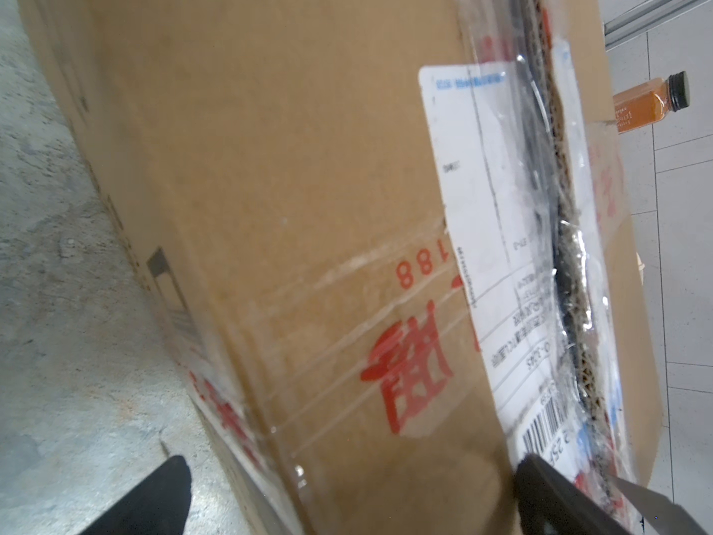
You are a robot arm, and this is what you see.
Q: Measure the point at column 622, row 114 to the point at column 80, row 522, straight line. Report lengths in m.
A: That's roughly 0.660m.
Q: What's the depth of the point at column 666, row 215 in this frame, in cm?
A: Looks like 57.9cm.
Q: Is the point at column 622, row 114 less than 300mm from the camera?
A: no
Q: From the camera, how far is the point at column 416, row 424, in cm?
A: Maybe 7.1cm.
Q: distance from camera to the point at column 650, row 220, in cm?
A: Estimated at 59.4cm.
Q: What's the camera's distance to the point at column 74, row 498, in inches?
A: Roughly 5.0in.
